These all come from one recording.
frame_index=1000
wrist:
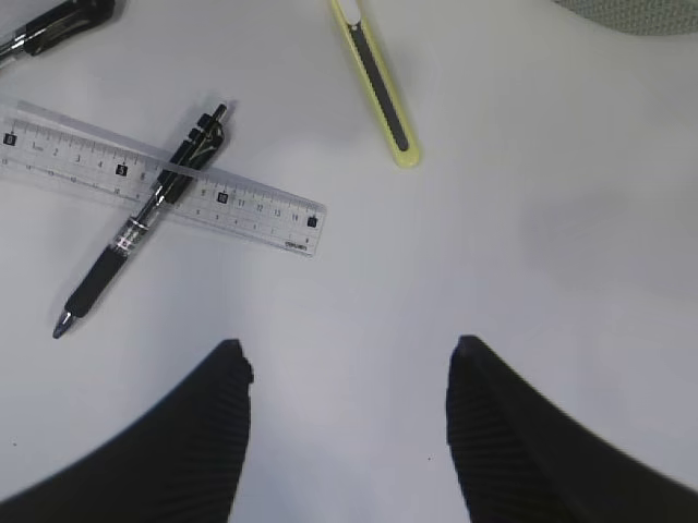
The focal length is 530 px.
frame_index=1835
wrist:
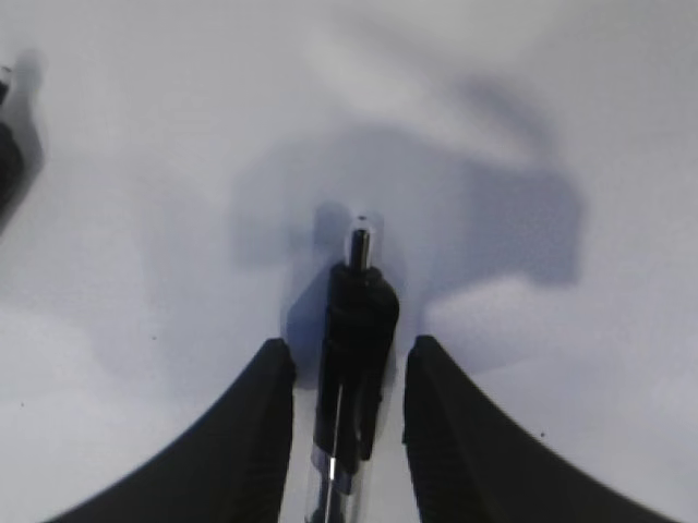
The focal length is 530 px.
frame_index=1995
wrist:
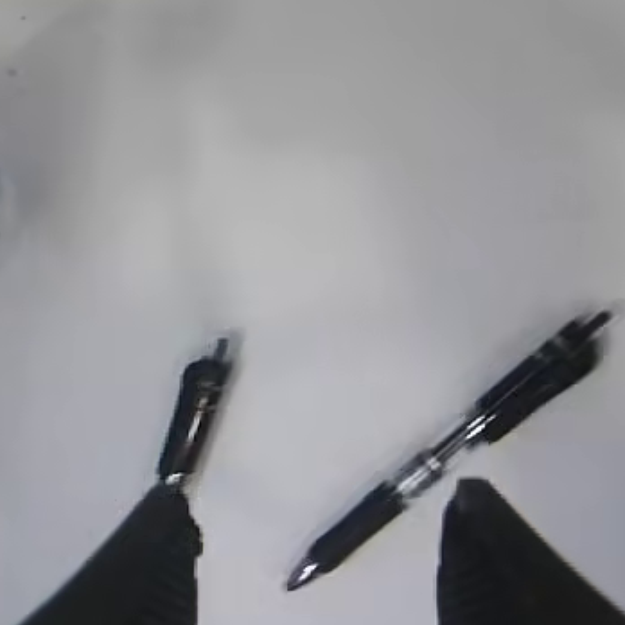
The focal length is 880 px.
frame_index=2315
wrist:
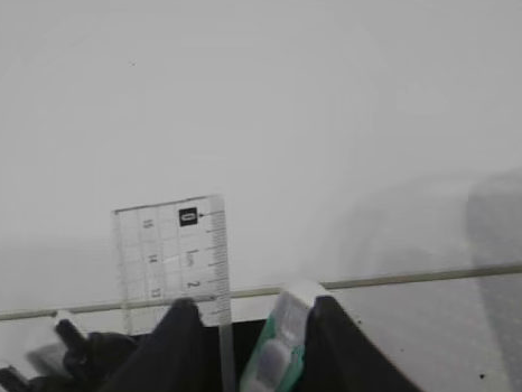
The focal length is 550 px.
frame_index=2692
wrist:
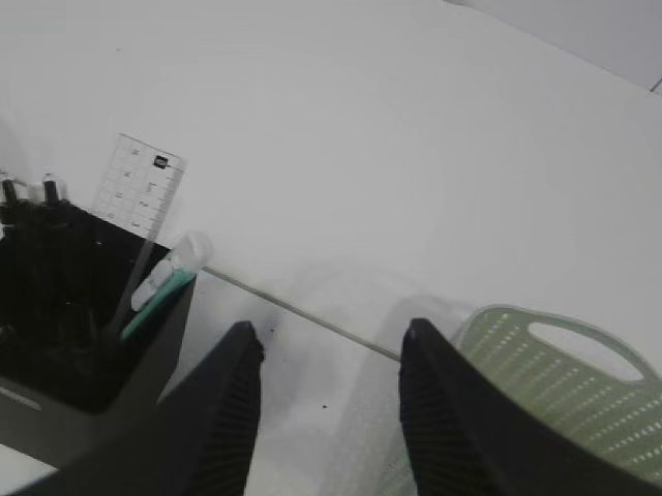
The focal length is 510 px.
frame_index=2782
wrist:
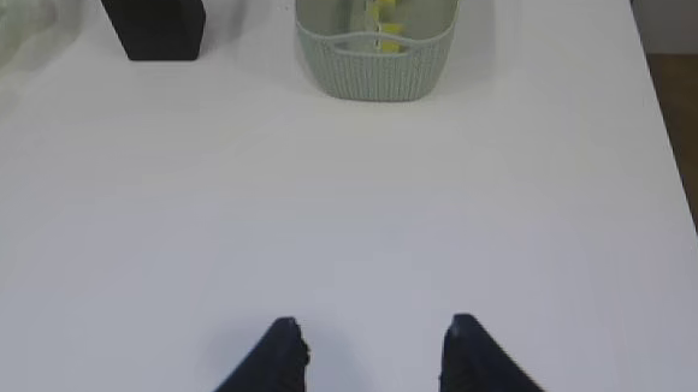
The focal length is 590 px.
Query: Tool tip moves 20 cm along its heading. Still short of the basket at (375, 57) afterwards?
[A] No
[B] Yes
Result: [B]
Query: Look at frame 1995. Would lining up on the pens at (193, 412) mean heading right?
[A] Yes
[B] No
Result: [B]
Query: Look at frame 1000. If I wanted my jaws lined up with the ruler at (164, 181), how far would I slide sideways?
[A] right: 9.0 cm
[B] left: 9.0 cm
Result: [B]
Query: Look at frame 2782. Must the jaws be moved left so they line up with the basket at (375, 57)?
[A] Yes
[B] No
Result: [B]
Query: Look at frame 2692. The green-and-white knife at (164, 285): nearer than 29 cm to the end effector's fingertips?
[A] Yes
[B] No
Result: [A]
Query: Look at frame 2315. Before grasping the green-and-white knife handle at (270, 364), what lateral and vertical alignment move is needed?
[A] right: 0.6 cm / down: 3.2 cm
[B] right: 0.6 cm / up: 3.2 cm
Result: [A]
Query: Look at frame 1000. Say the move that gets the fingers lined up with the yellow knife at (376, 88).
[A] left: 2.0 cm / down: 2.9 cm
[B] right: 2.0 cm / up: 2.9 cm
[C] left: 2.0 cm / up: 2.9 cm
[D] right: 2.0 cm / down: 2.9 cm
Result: [B]
